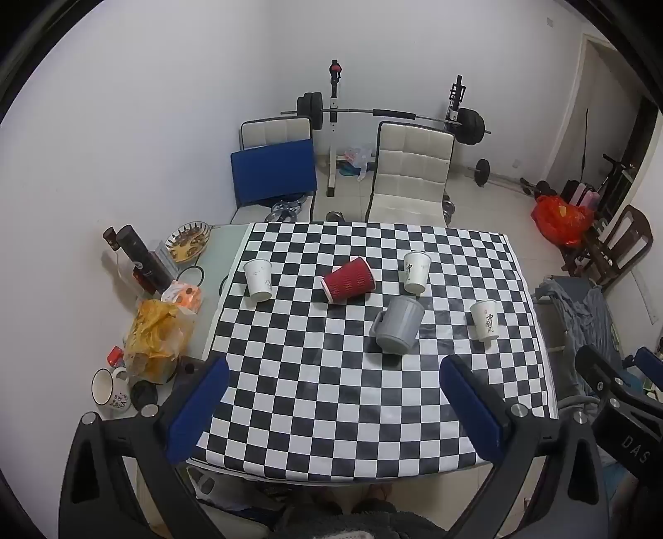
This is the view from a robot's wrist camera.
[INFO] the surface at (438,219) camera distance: 1322 millimeters
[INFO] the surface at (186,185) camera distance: 858 millimeters
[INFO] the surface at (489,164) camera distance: 2134 millimeters
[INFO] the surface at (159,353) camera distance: 422 millimeters
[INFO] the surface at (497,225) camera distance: 1954 millimeters
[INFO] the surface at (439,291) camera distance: 669 millimeters
